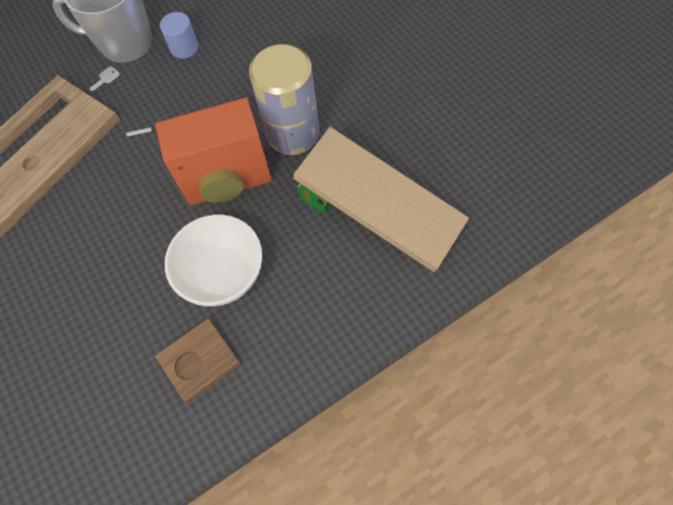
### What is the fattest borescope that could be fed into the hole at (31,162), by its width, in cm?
About 2.2 cm.

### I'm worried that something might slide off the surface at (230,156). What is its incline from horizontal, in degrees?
About 90 degrees.

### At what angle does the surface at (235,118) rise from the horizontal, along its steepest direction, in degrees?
About 0 degrees.

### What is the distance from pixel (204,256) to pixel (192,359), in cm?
About 11.8 cm.

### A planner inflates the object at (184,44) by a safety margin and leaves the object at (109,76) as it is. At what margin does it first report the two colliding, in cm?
About 7.3 cm.

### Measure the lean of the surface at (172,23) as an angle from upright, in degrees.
About 90 degrees.

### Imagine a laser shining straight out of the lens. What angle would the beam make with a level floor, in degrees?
About 66 degrees.

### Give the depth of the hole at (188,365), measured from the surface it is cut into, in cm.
About 0.7 cm.

